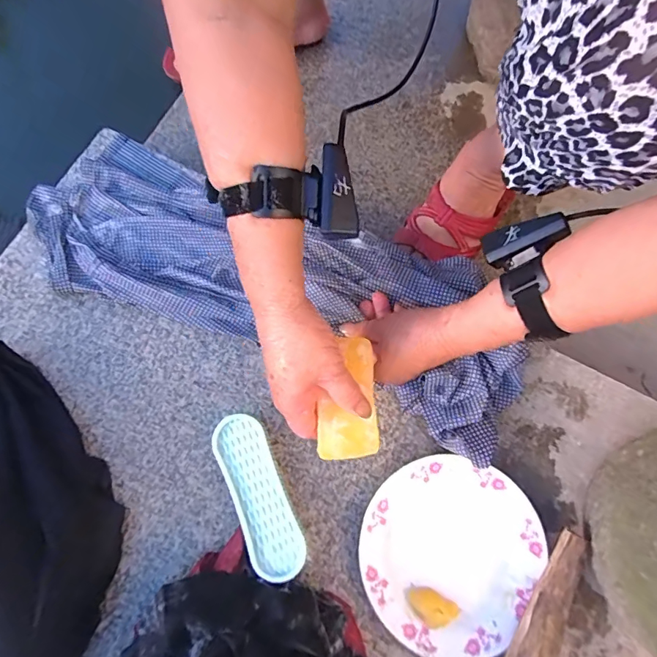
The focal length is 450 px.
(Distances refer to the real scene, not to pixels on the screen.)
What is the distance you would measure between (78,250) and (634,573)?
0.59 metres

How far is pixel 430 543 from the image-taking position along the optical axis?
17.20 inches

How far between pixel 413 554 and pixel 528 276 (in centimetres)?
28.3

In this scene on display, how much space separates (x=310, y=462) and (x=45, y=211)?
0.42 metres

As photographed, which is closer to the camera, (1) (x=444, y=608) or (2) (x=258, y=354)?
(1) (x=444, y=608)

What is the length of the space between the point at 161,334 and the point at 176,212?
14.5cm

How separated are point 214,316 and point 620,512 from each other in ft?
1.35

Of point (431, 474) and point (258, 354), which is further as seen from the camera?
point (258, 354)

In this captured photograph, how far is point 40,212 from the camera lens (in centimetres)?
52.8

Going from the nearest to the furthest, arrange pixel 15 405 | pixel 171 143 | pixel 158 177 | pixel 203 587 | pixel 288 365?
1. pixel 288 365
2. pixel 203 587
3. pixel 15 405
4. pixel 158 177
5. pixel 171 143

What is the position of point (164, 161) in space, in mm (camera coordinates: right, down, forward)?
(-202, -207, 554)

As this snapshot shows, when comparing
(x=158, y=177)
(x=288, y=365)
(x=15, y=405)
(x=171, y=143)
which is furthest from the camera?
(x=171, y=143)

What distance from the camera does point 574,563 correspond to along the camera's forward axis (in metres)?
0.39

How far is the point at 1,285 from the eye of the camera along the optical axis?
1.699 feet

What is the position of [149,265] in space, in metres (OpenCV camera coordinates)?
(-0.199, -0.070, 0.503)

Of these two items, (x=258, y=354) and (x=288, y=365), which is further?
(x=258, y=354)

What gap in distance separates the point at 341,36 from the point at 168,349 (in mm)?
558

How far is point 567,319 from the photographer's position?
12.88 inches

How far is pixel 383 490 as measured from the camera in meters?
0.44

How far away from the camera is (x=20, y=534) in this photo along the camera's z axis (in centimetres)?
39.3

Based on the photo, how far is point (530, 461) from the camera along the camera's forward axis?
45.7 cm

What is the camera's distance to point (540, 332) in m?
0.34

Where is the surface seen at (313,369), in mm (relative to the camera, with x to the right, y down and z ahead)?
(-11, 31, 342)
